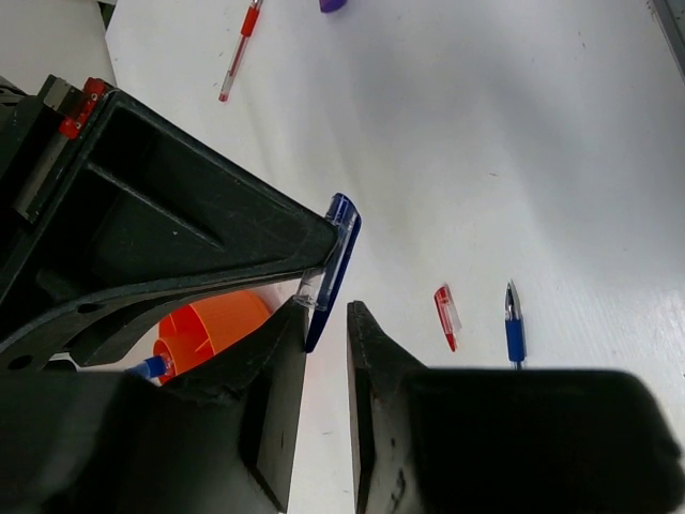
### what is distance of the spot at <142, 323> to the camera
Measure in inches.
6.5 in

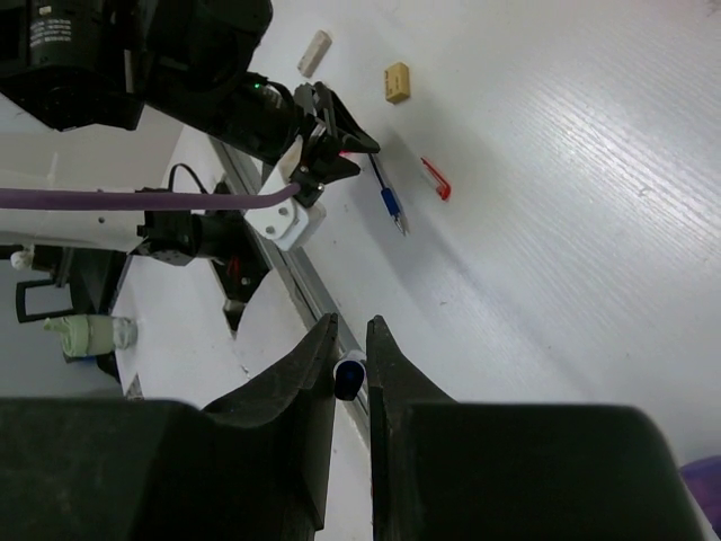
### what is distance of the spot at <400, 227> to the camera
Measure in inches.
17.0 in

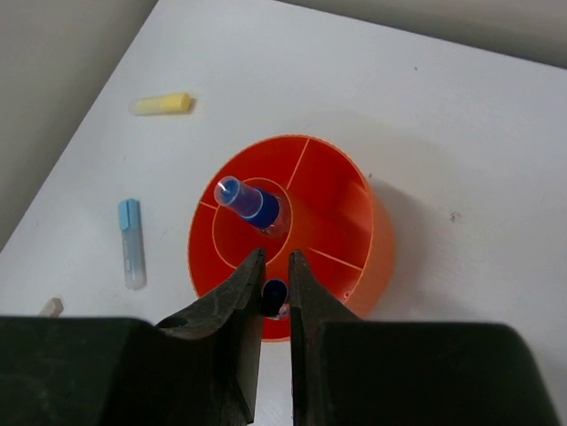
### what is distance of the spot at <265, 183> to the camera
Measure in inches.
9.2 in

